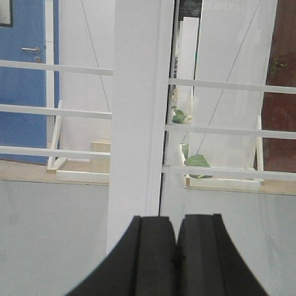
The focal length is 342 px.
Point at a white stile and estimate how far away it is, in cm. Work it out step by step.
Location: (139, 118)
Edge pixels: (112, 124), (164, 126)
Size in pixels = √((164 − 112)² + (126 − 124)²) = 52 px
Actual size ≈ 7.2 cm
Depth = focal length × actual size ÷ size in pixels = 342 × 7.2 ÷ 52 = 47.4 cm
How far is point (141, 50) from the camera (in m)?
0.452
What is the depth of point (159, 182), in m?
0.501
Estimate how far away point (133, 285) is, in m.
0.080
